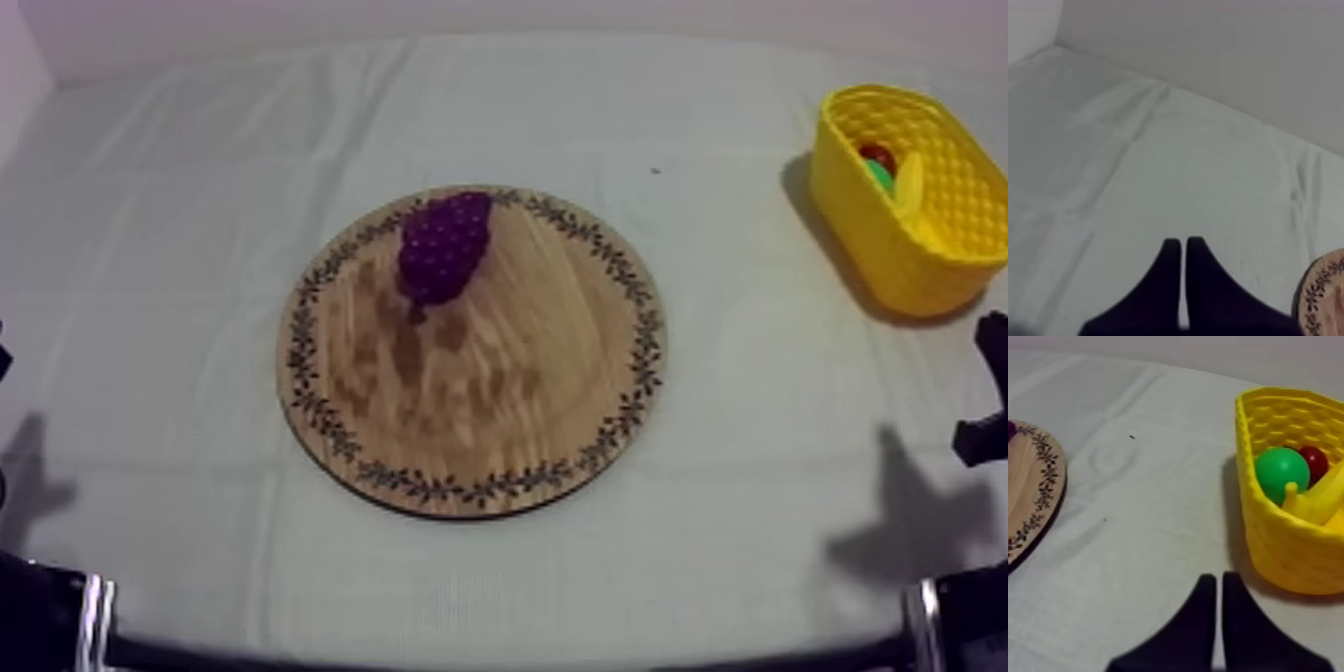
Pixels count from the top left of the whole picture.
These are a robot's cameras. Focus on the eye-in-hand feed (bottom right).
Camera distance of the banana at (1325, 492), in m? Its depth is about 0.359 m.
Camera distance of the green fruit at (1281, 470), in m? Its depth is about 0.348 m.
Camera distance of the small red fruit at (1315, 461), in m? Its depth is about 0.390 m.
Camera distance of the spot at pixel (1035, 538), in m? Its depth is about 0.330 m.
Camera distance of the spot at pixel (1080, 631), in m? Its depth is about 0.271 m.
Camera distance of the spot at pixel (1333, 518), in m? Its depth is about 0.374 m.
